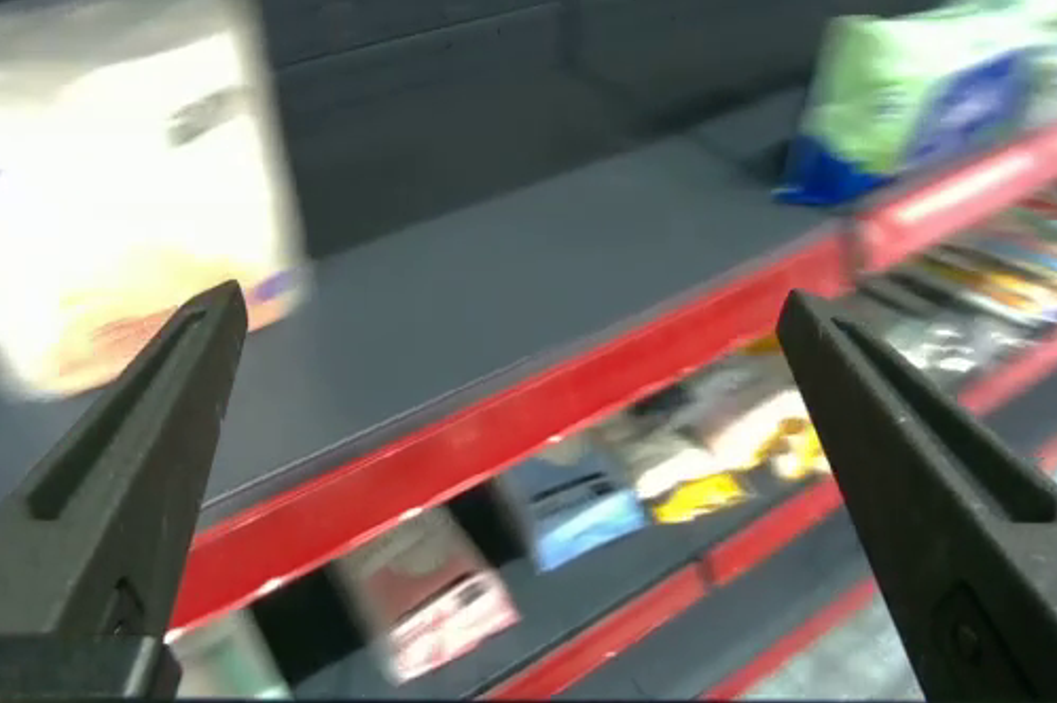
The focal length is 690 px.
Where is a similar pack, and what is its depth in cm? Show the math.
Location: (64, 183)
Edge pixels: (7, 6), (87, 387)
Size in the image = √((87 - 7)² + (387 - 6)²) = 389 px
Actual size ≈ 17.6 cm
Depth = focal length · actual size / size in the image = 690 · 17.6 / 389 = 31.2 cm
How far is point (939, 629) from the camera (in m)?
0.083
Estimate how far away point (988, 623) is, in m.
0.074
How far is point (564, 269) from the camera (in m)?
0.408
